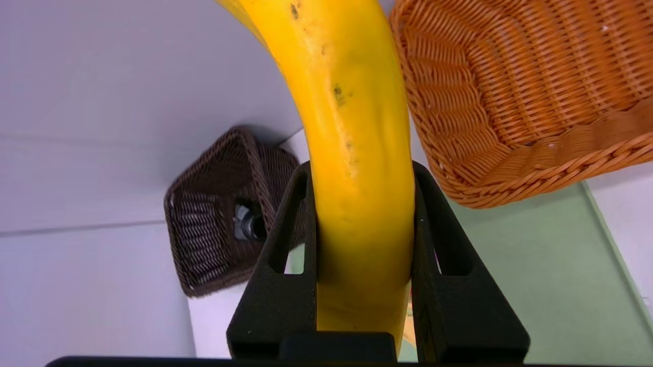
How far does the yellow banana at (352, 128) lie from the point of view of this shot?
Estimated at 3.1 inches.
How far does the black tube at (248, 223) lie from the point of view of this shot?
Estimated at 19.7 inches.
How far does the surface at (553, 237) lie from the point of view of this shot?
Estimated at 11.1 inches.
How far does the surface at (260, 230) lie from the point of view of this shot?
Estimated at 19.7 inches.
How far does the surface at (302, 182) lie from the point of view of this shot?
Estimated at 4.5 inches.
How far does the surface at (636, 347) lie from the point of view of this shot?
Estimated at 9.8 inches.
